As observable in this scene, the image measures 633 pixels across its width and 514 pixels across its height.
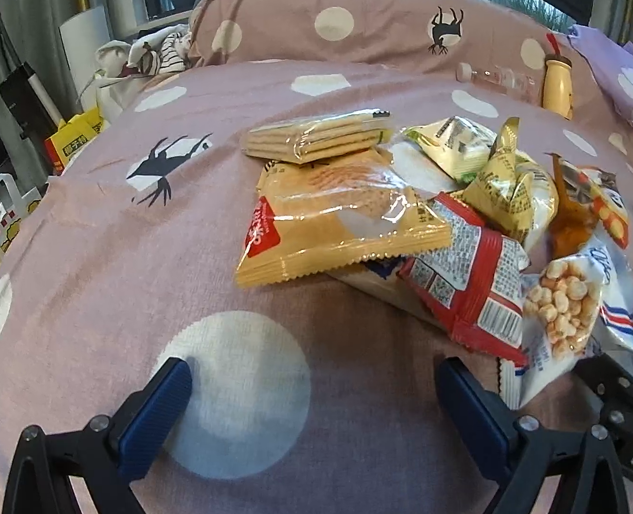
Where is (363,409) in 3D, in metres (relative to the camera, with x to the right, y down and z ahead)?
(0.018, 0.056, 0.097)

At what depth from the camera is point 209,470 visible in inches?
3.11

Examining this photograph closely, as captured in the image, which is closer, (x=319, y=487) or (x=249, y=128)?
(x=319, y=487)

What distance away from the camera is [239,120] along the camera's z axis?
0.237 meters

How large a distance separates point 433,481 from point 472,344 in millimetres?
53

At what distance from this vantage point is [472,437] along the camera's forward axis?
7.0 cm

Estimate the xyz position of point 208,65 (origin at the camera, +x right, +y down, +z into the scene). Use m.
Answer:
(-0.197, -0.358, 0.428)

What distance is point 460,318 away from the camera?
96 mm

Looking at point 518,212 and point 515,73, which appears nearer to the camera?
point 518,212

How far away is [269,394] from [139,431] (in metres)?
0.051

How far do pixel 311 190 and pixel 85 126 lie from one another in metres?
0.758

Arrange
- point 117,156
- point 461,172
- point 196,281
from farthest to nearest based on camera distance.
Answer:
point 117,156 → point 461,172 → point 196,281

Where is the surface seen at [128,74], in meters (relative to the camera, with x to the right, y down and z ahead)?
(-0.335, -0.337, 0.369)

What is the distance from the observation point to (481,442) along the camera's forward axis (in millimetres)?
64

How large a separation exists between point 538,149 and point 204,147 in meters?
0.342

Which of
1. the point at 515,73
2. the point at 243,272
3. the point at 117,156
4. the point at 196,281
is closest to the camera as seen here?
the point at 243,272

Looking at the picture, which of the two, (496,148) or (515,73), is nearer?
(496,148)

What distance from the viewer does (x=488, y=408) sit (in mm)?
68

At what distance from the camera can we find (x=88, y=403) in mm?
88

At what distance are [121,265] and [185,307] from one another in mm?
52

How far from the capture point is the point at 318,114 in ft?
0.800

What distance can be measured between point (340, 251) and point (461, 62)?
52.8 centimetres

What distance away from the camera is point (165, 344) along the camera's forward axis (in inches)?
4.37
